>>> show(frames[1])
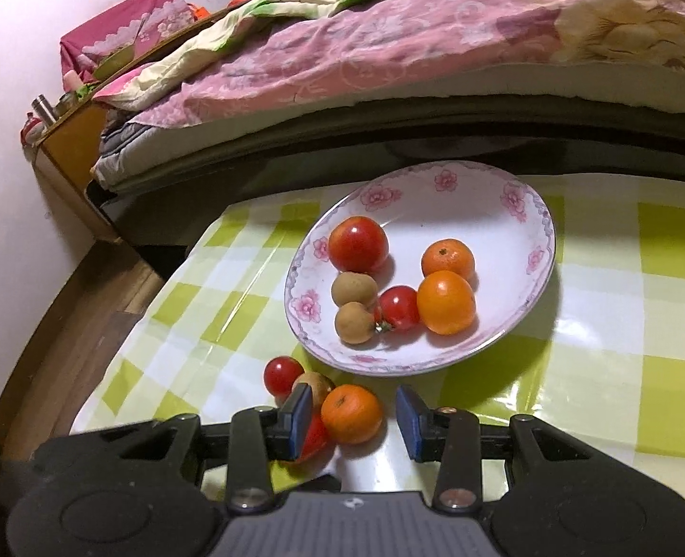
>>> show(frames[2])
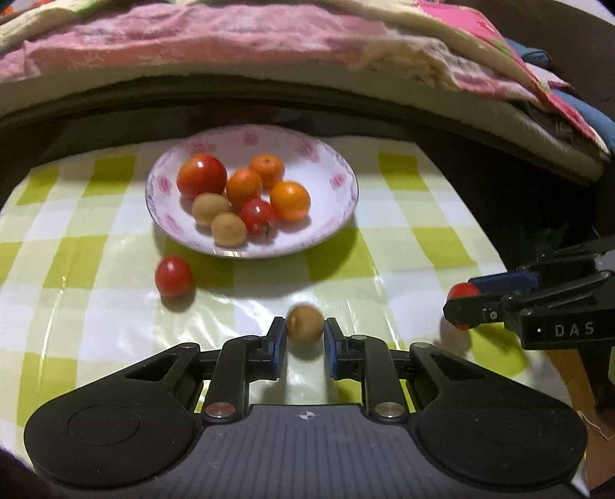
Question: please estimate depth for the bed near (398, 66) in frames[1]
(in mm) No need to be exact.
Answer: Close to 207 mm.

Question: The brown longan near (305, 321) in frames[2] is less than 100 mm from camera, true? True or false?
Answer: False.

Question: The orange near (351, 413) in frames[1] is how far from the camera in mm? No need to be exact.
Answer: 174 mm, roughly.

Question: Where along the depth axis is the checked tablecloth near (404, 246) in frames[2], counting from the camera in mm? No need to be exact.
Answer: The depth is 254 mm.

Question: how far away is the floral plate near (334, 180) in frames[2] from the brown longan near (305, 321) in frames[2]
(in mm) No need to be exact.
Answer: Around 158 mm.

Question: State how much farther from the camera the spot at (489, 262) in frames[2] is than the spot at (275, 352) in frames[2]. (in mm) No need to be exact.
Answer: 150 mm.

